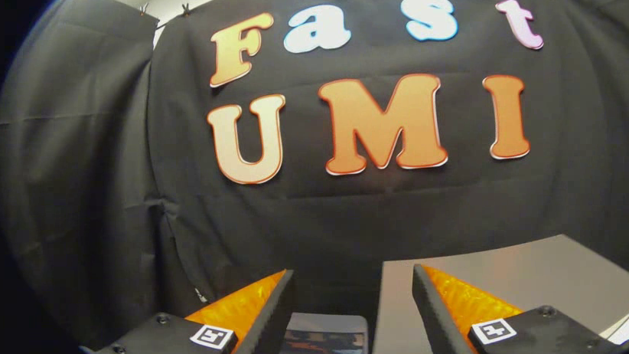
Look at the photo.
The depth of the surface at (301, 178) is 79 centimetres.
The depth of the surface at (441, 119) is 65 centimetres.
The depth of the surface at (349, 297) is 80 centimetres.
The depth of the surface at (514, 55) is 55 centimetres.
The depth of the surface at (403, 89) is 67 centimetres.
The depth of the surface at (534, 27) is 50 centimetres.
